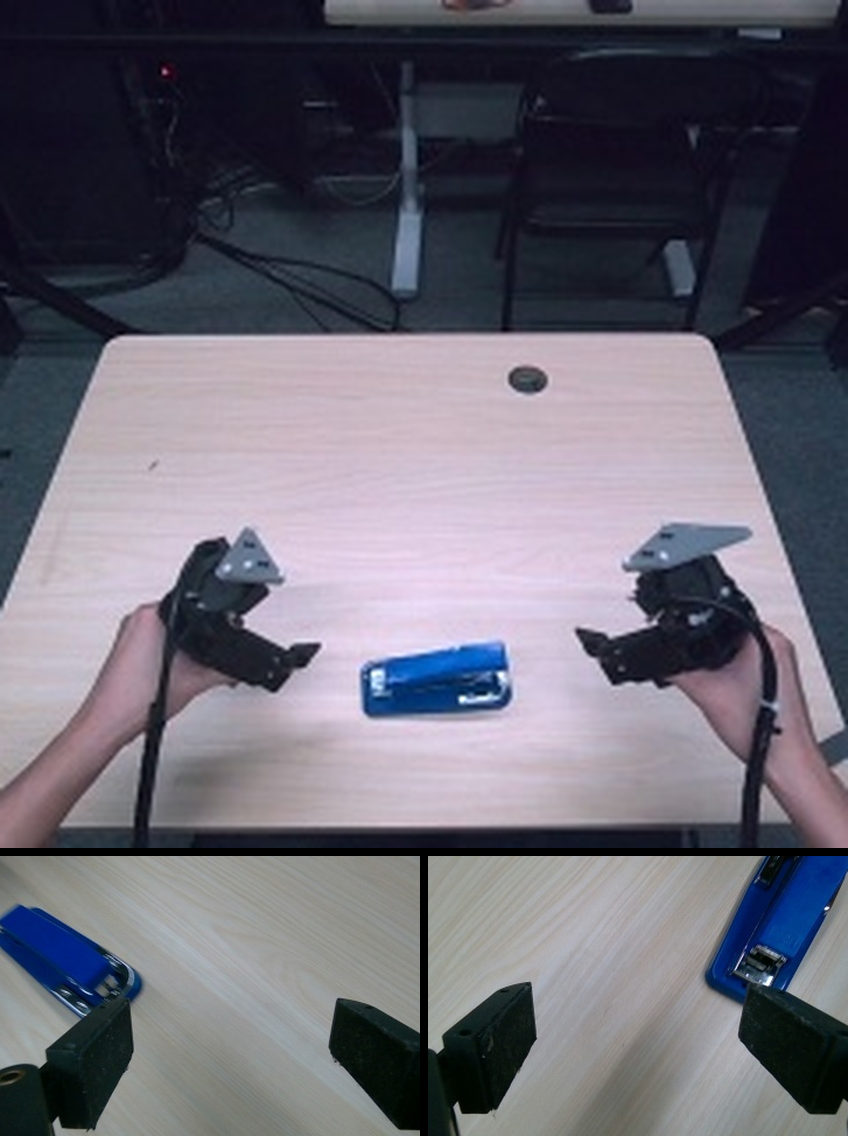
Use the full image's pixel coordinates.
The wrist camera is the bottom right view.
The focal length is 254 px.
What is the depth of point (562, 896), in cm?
20.5
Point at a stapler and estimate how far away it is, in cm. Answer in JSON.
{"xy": [782, 920], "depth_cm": 14.6}
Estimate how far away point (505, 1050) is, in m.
0.08
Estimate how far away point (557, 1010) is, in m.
0.18
